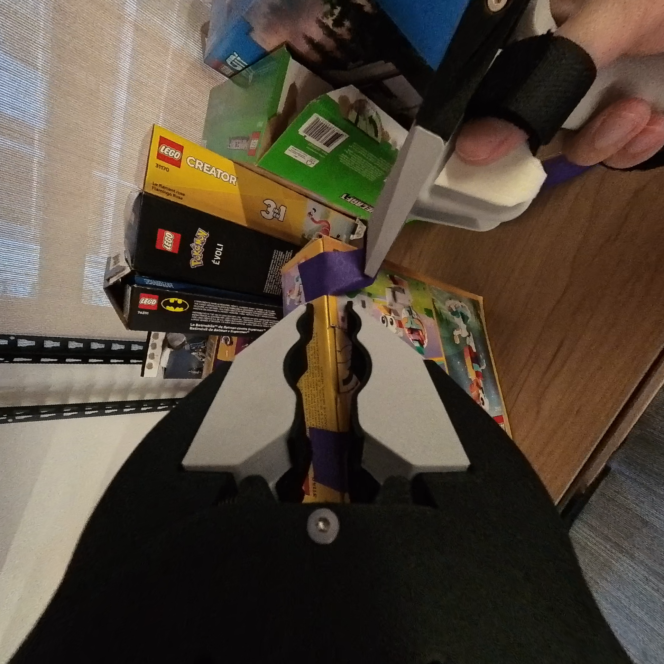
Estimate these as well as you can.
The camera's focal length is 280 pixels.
camera range to pixel [486, 135] (mm):
104
sensor-to-pixel [148, 119] distance (mm):
468
pixel [596, 374] camera range (mm):
203
spatial distance pixel [525, 419] to pixel [148, 119] (mm):
678
